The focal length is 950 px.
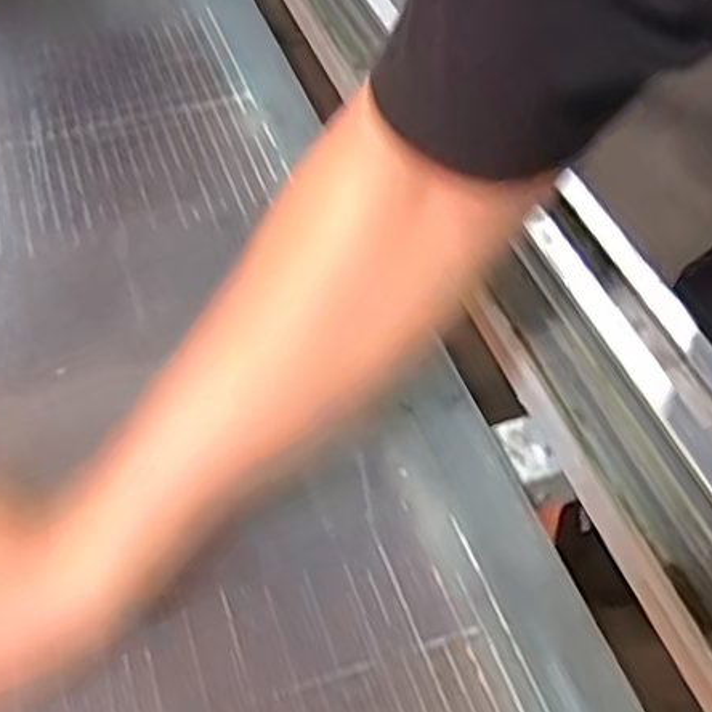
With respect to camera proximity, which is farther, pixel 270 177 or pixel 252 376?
pixel 270 177

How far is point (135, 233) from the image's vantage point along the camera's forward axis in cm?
61.3

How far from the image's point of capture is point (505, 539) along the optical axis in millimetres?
482

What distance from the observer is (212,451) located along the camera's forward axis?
40.1cm

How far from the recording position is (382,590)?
0.461m

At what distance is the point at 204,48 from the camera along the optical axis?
75.2 cm

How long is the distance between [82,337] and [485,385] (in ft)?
0.793

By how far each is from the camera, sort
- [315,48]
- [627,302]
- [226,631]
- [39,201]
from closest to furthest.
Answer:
1. [226,631]
2. [627,302]
3. [39,201]
4. [315,48]

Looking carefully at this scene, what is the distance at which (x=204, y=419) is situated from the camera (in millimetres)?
402

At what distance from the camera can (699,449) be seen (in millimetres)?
506

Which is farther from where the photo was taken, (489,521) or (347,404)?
(489,521)

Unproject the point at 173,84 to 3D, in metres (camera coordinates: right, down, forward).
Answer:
(-0.142, -0.213, 0.719)

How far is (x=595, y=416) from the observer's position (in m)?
0.525

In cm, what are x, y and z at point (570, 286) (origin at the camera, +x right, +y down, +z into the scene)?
(12.0, -4.1, 54.9)

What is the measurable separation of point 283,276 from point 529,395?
8.98 inches

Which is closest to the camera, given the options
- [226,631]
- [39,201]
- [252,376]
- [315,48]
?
[252,376]

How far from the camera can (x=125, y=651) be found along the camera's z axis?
16.98 inches

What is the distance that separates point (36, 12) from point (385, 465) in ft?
1.758

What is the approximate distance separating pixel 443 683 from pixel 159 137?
1.405ft

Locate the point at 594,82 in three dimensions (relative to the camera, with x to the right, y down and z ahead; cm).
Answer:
(8.1, -9.4, 32.6)

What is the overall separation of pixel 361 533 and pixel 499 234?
0.166 m

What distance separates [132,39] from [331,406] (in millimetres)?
486
